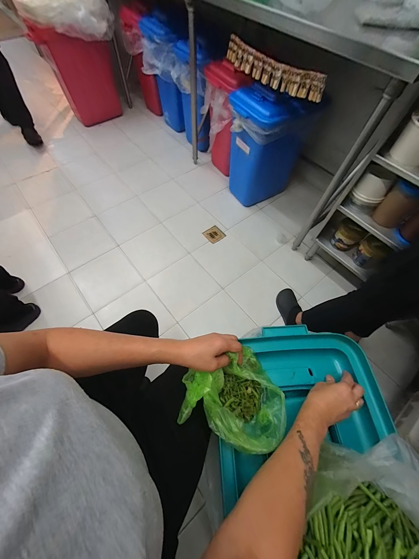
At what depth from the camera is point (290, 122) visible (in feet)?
3.369

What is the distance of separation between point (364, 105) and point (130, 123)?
1958mm

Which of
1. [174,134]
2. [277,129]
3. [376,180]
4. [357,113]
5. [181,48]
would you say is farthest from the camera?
[174,134]

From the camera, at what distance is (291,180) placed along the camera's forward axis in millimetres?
1600

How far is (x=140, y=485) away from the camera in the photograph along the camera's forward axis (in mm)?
201

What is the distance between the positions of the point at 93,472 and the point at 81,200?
1.639m

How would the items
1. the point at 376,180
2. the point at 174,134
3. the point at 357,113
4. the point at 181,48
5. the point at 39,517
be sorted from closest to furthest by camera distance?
the point at 39,517 → the point at 376,180 → the point at 357,113 → the point at 181,48 → the point at 174,134

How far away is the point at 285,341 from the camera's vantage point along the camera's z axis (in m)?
0.486

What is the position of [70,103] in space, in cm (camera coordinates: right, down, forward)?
(-127.6, -161.3, 200.3)

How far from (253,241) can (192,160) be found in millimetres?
920

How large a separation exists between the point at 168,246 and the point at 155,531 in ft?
4.008

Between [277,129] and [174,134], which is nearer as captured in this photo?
[277,129]

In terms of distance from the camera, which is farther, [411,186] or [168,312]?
[168,312]

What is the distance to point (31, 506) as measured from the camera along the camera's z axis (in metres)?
0.146

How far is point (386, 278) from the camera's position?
711mm

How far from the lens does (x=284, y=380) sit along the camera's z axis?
0.481m

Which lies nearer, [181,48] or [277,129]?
[277,129]

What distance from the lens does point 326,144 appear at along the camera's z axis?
1.362 metres

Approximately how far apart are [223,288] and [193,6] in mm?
1375

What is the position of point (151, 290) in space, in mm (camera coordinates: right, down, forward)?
(-314, 60, 1193)

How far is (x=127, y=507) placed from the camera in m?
0.182

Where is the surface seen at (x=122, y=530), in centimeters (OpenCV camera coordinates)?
(-6.7, 19.4, 16.9)

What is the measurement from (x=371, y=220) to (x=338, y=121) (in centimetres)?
70.6
